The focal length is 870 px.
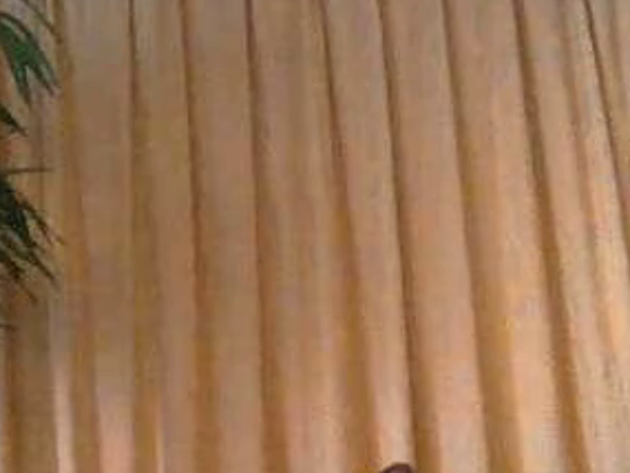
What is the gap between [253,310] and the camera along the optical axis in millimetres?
2269

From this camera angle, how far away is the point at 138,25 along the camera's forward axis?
2436 mm

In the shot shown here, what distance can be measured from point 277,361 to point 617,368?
2.756ft

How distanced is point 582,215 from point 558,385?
17.00 inches

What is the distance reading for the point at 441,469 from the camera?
7.125 ft

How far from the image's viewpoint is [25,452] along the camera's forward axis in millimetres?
2221

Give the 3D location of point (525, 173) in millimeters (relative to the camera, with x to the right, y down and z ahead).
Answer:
(532, -155, 2301)

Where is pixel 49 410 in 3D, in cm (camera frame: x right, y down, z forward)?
(-70.6, 46.1, 223.5)

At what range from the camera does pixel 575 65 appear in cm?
233.8

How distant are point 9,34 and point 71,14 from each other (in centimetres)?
54.3

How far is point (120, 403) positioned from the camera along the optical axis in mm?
2241

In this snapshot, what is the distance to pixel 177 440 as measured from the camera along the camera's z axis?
2.217 m

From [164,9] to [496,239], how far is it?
3.584ft

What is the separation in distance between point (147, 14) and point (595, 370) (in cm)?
151.3

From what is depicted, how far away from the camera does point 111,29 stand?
243.8 cm

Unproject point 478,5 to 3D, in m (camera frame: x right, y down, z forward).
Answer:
(0.423, -0.599, 2.394)

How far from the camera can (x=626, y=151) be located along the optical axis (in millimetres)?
2287

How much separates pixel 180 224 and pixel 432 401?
2.638 ft
